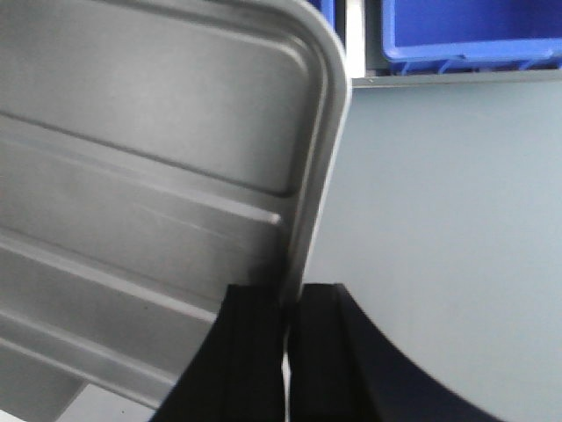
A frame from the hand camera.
Compare the spot at pixel (397, 302) with the spot at pixel (261, 72): which one is closer to the camera? Answer in a sentence.
=> Between the spot at pixel (397, 302) and the spot at pixel (261, 72), the one closer to the camera is the spot at pixel (261, 72).
Check whether the distance from the camera to the spot at pixel (97, 111) exceeds 20 cm. Return a boolean.
=> False
I'd like the distance from the camera to the spot at pixel (457, 124). Answer in a sentence.
=> In this image, the depth of the spot at pixel (457, 124) is roughly 90.9 cm.
